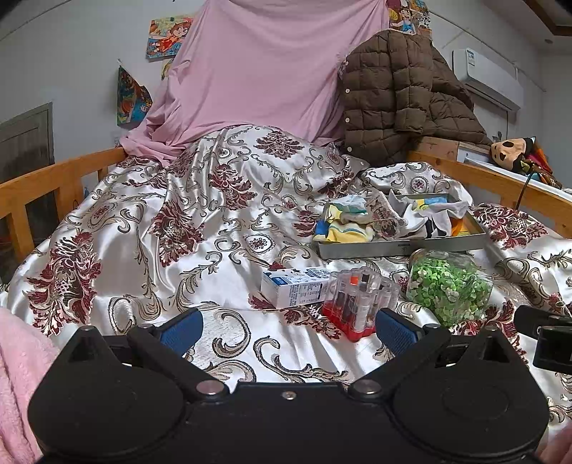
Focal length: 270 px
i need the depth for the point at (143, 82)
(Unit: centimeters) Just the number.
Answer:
102.6
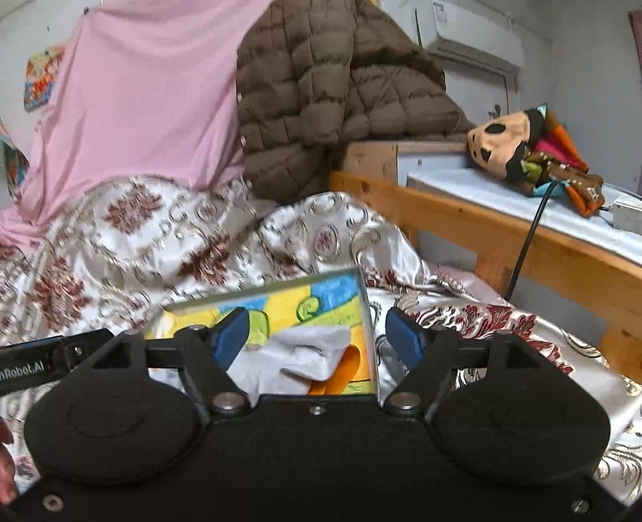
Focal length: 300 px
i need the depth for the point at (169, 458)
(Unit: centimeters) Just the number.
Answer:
3.9
